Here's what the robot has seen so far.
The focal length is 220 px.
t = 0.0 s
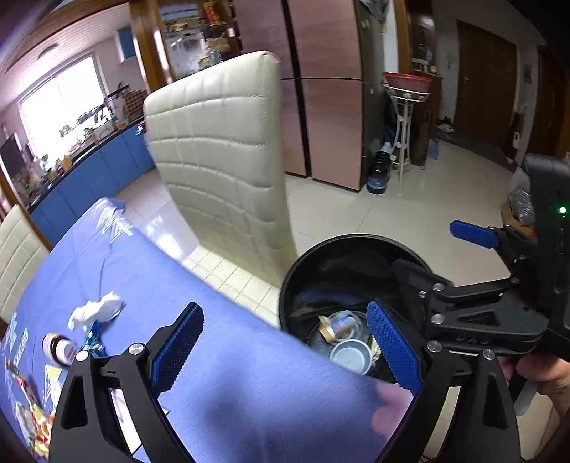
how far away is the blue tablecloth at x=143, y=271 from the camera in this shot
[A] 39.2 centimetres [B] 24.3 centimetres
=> [B] 24.3 centimetres
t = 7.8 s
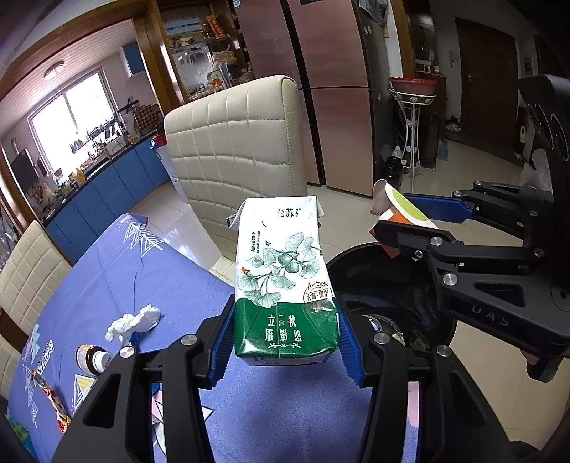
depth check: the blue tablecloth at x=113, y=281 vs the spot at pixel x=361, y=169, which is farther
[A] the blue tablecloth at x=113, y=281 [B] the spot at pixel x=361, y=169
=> [B] the spot at pixel x=361, y=169
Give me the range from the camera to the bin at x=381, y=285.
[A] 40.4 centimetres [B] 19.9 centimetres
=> [A] 40.4 centimetres
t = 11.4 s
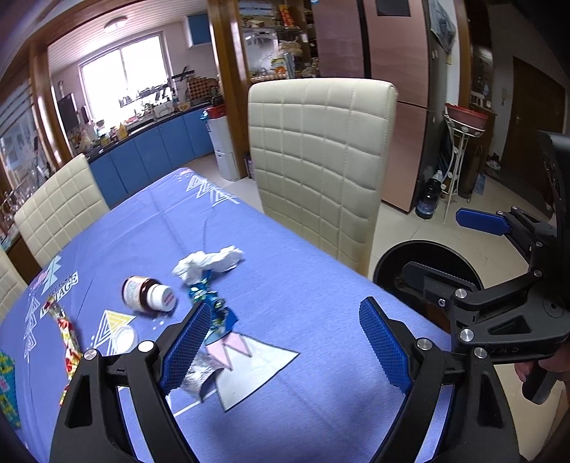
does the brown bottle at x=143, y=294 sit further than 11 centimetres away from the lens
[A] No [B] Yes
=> [B] Yes
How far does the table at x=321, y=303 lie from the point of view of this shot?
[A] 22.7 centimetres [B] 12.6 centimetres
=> [A] 22.7 centimetres
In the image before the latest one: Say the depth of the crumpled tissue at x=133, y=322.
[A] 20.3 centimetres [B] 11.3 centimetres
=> [A] 20.3 centimetres
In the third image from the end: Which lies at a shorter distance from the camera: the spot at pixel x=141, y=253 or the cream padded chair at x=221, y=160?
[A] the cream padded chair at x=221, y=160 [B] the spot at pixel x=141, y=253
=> [B] the spot at pixel x=141, y=253
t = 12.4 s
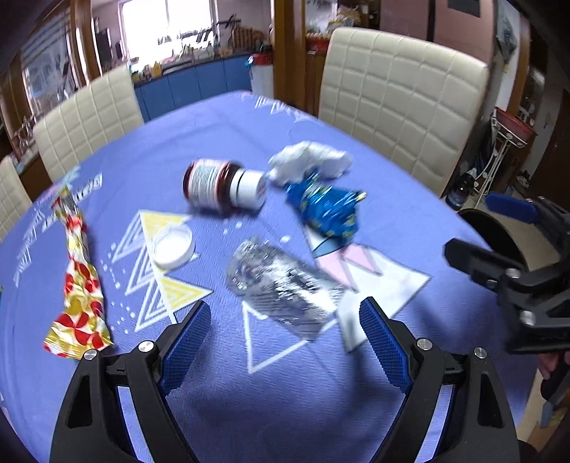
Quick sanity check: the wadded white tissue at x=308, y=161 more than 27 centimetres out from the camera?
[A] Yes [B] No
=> [B] No
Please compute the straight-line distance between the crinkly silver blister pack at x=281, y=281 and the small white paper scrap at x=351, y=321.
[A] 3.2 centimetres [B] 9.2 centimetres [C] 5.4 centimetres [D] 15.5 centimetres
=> [C] 5.4 centimetres
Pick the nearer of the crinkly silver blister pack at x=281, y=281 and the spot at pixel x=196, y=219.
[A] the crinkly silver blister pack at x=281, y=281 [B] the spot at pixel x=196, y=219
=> [A] the crinkly silver blister pack at x=281, y=281
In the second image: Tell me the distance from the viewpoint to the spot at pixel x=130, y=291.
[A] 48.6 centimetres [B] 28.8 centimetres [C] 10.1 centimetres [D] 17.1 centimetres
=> [B] 28.8 centimetres
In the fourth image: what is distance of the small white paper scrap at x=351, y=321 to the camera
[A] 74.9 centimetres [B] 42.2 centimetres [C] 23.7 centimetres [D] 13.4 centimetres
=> [D] 13.4 centimetres
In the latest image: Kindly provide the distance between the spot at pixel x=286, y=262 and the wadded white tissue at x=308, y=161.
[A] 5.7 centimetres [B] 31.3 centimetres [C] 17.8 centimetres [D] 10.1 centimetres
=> [D] 10.1 centimetres
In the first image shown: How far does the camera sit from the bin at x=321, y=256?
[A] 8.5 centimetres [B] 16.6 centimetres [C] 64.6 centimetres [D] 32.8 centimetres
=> [D] 32.8 centimetres
